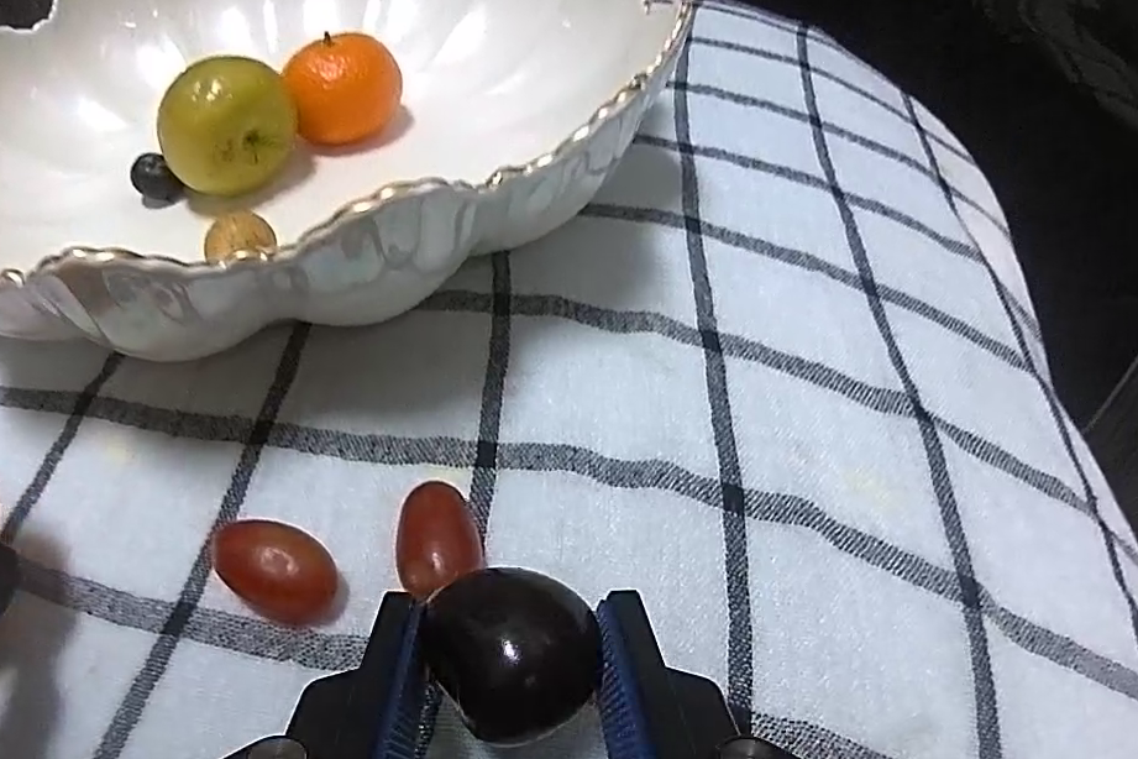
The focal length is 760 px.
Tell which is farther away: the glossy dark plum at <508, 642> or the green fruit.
The green fruit

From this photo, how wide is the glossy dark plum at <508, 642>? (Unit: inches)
1.0 in

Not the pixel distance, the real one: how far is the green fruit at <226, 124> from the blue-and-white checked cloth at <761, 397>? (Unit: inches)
7.1 in

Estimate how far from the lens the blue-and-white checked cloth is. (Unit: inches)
7.5 in

